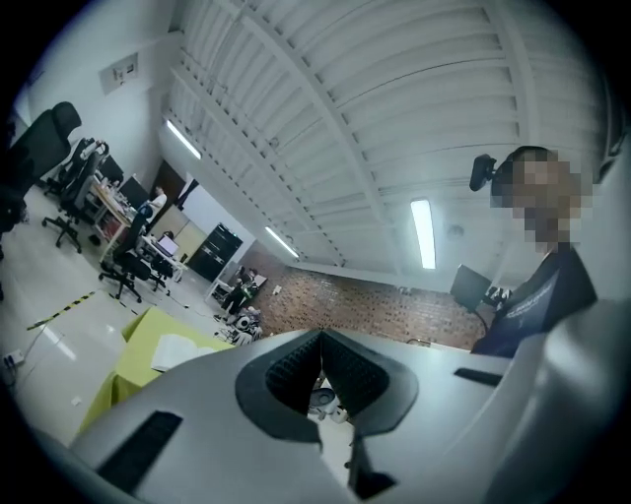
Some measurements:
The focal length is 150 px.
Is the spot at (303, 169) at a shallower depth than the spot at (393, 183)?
nope
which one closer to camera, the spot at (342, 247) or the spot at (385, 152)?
the spot at (385, 152)
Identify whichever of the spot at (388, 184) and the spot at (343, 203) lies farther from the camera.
the spot at (343, 203)
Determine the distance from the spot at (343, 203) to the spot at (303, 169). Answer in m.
about 0.82 metres
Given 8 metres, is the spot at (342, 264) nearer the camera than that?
yep
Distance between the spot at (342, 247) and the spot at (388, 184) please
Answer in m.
about 1.91 metres
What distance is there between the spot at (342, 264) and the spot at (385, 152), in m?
about 2.87 metres
